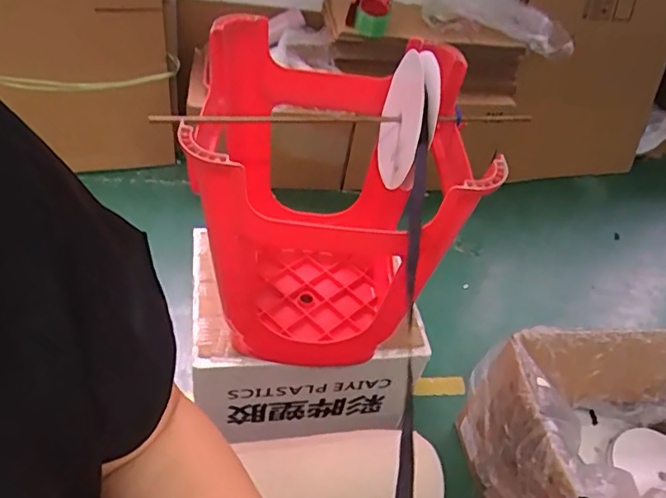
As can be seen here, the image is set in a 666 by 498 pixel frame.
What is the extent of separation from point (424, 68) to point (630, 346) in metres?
0.69

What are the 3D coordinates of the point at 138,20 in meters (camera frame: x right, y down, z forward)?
(-0.513, -0.605, 1.457)

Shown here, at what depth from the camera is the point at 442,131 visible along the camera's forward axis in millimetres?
794

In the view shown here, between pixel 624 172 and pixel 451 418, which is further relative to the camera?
pixel 624 172

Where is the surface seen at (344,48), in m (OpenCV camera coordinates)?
(0.030, -0.510, 1.403)

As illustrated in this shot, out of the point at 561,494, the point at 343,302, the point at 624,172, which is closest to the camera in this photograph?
the point at 561,494

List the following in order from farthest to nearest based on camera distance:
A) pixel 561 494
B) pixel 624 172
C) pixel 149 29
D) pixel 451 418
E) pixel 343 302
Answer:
pixel 624 172, pixel 149 29, pixel 451 418, pixel 343 302, pixel 561 494

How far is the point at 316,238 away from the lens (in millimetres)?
1096

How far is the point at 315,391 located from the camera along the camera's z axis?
39.82 inches

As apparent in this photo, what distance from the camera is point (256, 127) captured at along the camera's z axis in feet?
2.96

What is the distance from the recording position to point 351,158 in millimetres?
1575

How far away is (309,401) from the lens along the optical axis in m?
1.04

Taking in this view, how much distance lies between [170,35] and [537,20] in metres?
0.98

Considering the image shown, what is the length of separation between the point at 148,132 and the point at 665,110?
1685 millimetres

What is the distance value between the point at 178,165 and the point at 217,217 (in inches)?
44.03

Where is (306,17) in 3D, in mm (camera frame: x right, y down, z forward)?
(-78, -676, 1614)

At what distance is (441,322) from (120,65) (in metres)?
1.11

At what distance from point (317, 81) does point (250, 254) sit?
31.3 cm

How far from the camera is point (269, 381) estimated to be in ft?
3.17

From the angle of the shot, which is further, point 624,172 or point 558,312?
point 624,172

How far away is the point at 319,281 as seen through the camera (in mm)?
1037

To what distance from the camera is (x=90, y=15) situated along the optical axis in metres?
1.41

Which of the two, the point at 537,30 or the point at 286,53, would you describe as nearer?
the point at 537,30
